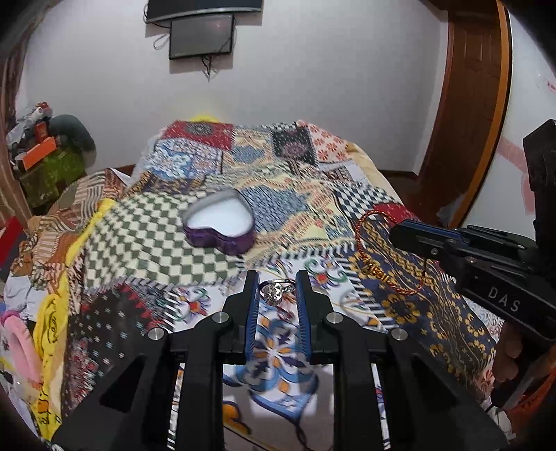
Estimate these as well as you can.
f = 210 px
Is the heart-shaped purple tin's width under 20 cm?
Yes.

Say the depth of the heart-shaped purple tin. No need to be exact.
30 cm.

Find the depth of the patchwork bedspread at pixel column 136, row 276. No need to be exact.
21 cm.

